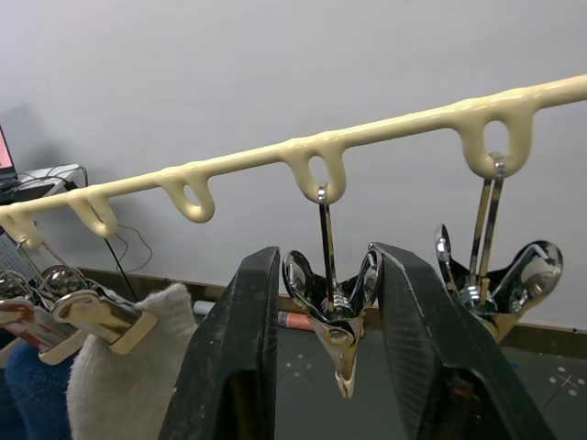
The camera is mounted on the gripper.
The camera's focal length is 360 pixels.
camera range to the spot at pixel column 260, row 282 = 3.1 in
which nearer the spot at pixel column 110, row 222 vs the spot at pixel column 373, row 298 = The spot at pixel column 373, row 298
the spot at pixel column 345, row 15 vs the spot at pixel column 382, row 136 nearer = The spot at pixel column 382, row 136
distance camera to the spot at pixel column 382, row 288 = 3.7 in
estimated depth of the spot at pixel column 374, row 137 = 4.2 in
